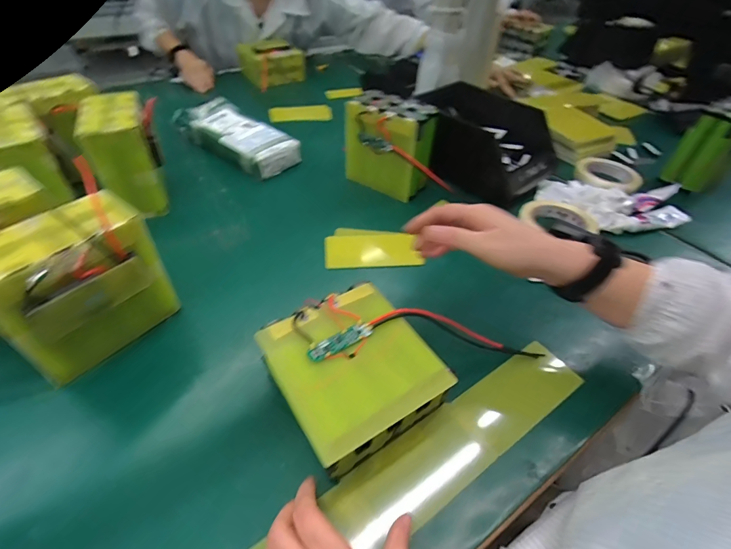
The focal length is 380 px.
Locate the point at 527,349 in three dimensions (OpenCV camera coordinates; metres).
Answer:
(0.191, 0.088, 0.449)

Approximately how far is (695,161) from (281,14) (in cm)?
104.9

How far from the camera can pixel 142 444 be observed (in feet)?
1.222

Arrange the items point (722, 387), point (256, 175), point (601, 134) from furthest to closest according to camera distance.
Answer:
point (601, 134) > point (256, 175) > point (722, 387)

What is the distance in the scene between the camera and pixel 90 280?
36.2 centimetres

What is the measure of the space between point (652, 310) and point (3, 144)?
28.89 inches

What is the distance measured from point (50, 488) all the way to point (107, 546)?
84 mm

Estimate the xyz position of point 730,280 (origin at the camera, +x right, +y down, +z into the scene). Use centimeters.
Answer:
(32.8, 0.6, 34.4)

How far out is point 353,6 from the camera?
3.367 ft

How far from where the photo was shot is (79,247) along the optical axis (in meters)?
0.349

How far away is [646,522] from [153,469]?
386 mm

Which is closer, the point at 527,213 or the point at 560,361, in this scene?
the point at 560,361

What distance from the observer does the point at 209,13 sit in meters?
0.958

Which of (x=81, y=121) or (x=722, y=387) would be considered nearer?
(x=722, y=387)

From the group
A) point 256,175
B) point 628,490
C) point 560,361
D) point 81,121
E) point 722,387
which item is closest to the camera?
point 628,490

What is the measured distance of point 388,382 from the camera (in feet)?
1.100

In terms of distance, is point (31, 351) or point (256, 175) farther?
point (256, 175)

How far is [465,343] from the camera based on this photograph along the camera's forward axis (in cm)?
43.0

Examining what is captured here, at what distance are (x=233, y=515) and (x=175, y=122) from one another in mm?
730

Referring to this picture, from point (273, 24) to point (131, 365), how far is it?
3.211 feet

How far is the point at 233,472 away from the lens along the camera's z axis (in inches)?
14.02

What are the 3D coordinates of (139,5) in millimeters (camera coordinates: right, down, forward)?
(-594, -706, 1004)

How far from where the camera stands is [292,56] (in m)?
1.000
